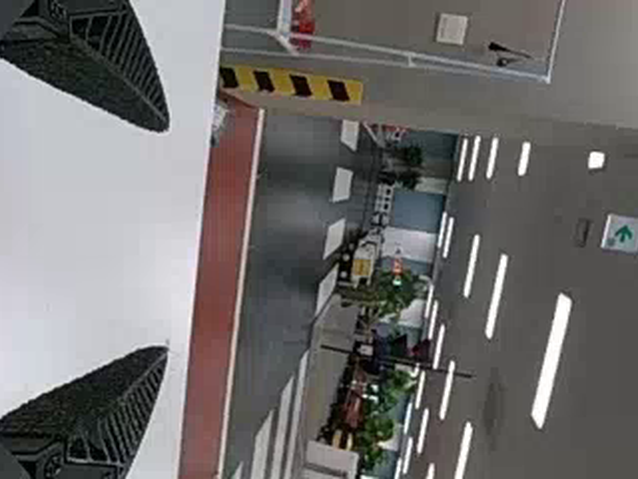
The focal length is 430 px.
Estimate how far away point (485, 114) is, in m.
2.073
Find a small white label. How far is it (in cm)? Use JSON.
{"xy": [625, 230], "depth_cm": 282.2}
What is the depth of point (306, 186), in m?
4.930
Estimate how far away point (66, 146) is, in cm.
34.1
